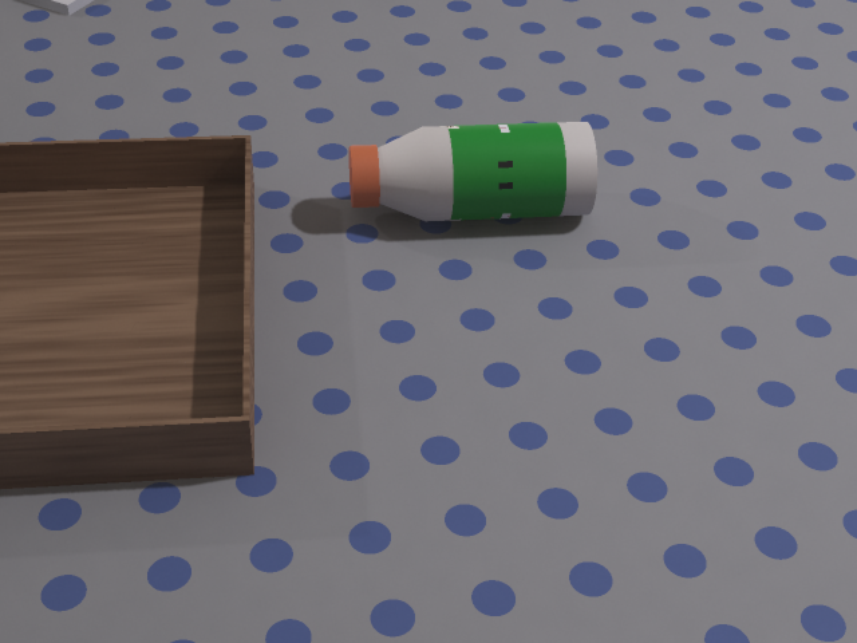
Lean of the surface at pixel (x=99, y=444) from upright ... 0°
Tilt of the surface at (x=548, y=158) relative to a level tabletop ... 43°
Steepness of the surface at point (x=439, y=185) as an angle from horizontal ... 70°
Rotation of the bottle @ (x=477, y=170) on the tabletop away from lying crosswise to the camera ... 6°
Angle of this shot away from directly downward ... 49°
